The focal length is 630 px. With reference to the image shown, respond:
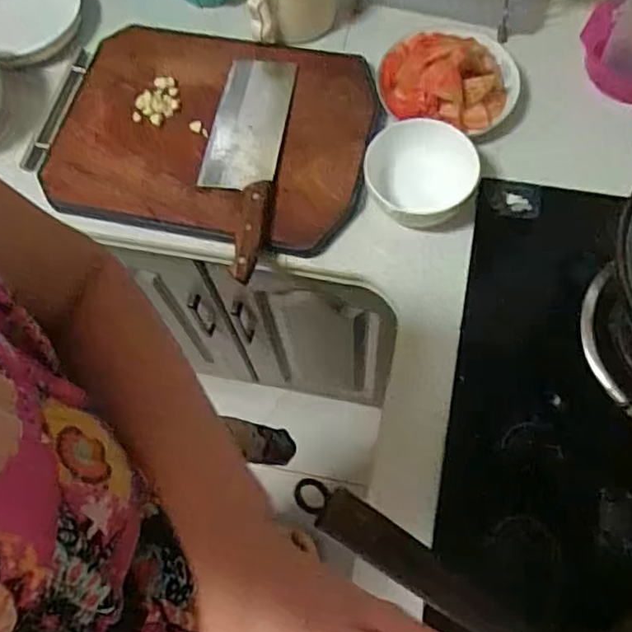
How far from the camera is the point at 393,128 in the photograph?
73.6 centimetres

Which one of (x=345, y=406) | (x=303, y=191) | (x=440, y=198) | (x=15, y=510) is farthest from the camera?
(x=345, y=406)

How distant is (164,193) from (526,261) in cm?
44.4

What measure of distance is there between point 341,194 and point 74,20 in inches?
18.41

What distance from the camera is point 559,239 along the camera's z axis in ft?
2.44

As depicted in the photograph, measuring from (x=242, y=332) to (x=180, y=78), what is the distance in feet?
1.34

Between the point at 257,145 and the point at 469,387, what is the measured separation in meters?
0.39

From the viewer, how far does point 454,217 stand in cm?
71.7

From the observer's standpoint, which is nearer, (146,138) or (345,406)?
(146,138)

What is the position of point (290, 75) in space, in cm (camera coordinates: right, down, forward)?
(-3.3, -31.5, 82.1)

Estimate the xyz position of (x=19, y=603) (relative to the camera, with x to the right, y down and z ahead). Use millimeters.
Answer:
(-125, 122, 265)

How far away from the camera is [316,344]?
118.7 cm

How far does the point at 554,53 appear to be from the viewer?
2.887 ft

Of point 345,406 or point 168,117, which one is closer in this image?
point 168,117

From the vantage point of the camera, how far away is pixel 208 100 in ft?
2.67

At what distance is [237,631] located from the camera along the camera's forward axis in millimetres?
279

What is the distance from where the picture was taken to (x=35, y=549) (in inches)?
10.54

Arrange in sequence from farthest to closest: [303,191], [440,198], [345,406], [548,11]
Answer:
[345,406], [548,11], [303,191], [440,198]

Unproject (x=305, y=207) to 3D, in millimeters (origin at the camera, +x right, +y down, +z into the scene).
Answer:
(-13, -130, 750)

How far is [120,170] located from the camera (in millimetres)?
780

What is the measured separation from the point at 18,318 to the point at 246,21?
685mm

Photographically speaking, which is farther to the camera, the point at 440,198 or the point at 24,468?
the point at 440,198

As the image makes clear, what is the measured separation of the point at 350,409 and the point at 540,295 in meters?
0.80
